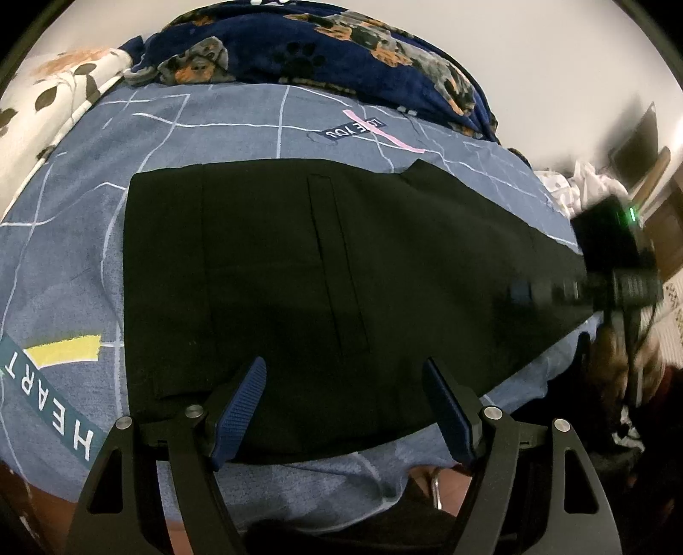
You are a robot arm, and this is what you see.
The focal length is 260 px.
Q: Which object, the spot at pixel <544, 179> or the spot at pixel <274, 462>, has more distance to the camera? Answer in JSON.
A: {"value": "spot at pixel <544, 179>"}
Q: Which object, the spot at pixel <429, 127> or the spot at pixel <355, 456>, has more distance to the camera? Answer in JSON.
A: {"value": "spot at pixel <429, 127>"}
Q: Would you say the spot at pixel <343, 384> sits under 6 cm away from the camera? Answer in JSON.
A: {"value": false}
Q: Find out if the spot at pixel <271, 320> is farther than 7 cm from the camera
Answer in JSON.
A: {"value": true}
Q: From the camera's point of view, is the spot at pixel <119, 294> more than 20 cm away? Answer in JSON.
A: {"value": false}
